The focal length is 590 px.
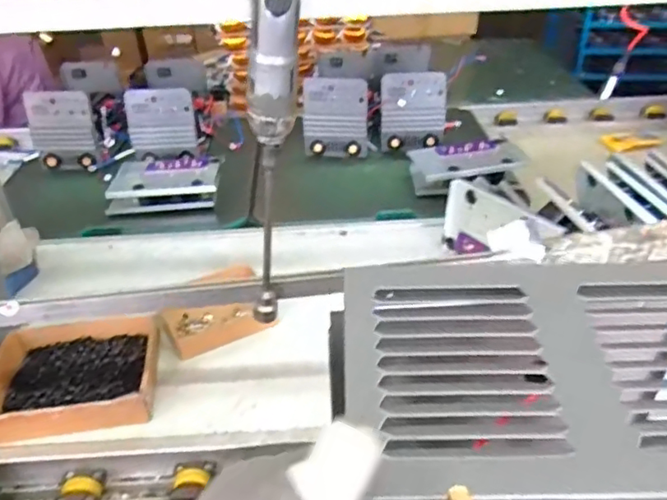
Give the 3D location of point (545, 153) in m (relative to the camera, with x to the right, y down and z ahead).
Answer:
(0.652, -0.297, 1.812)

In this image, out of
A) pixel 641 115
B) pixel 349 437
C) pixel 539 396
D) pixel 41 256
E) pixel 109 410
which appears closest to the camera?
pixel 349 437

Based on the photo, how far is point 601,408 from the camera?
9.46 inches

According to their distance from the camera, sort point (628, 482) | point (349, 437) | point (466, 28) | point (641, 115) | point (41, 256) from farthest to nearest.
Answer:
1. point (466, 28)
2. point (641, 115)
3. point (41, 256)
4. point (628, 482)
5. point (349, 437)

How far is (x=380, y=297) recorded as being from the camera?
0.943 feet

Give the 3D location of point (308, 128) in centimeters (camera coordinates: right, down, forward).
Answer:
(-6.3, -29.9, 145.2)

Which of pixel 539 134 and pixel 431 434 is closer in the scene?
pixel 431 434

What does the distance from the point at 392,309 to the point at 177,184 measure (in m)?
1.137

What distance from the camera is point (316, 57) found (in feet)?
5.623

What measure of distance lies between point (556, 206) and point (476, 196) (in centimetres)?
15.8

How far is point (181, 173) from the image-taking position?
4.396 ft

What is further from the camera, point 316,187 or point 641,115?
point 641,115

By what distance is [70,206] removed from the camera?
1458 mm

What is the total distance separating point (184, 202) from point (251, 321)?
0.425 metres

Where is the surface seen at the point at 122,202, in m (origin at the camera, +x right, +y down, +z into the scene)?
(-0.470, -0.105, 1.312)

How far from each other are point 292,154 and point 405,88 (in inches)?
12.64

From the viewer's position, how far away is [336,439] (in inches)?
7.72

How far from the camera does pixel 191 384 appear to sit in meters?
0.908

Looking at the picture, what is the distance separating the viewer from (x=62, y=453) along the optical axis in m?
0.802

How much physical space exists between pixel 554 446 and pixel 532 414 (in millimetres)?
16

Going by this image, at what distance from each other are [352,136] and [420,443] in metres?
1.268

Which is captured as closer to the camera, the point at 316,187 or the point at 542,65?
the point at 316,187

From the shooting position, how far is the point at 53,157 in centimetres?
146.7
